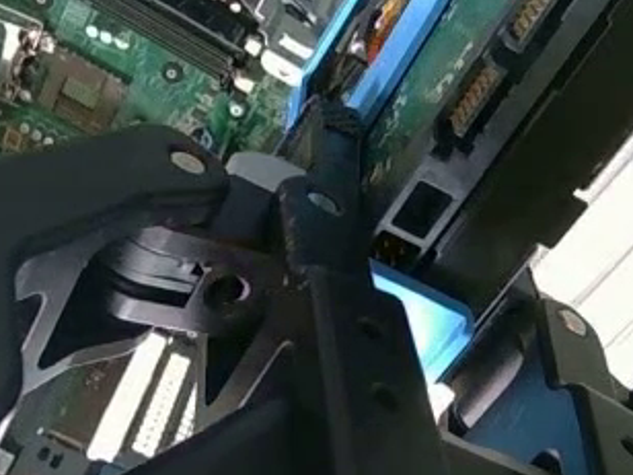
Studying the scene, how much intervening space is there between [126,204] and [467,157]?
0.162 feet

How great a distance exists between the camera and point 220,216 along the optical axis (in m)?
0.11

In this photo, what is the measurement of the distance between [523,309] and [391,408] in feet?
0.18

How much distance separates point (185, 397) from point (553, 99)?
1.378 feet

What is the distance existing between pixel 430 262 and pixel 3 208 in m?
0.07

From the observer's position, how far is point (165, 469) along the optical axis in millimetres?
72

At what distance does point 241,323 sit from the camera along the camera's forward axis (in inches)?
4.36

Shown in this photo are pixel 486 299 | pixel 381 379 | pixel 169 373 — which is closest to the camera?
pixel 381 379

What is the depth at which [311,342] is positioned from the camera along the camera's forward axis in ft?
0.28

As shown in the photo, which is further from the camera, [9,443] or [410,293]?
[9,443]

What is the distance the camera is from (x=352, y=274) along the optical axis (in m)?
0.10

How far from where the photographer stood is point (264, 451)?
0.257 feet

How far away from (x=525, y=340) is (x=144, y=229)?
0.06 m

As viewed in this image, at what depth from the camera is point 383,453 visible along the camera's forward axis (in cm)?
7.4

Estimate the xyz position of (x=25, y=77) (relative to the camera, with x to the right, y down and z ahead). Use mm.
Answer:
(-156, -86, 442)

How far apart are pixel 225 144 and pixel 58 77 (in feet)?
0.31

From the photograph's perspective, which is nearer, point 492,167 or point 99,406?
point 492,167

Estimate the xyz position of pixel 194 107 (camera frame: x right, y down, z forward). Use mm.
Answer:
(-65, -69, 441)

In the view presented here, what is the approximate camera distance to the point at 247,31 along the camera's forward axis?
0.40 metres

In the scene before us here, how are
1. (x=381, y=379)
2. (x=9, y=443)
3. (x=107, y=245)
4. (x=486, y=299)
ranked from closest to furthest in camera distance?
(x=381, y=379), (x=107, y=245), (x=486, y=299), (x=9, y=443)

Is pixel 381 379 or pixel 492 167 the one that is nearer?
pixel 381 379

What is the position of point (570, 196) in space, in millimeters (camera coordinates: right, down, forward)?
(37, -6, 118)

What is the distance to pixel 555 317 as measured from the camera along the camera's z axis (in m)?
0.12
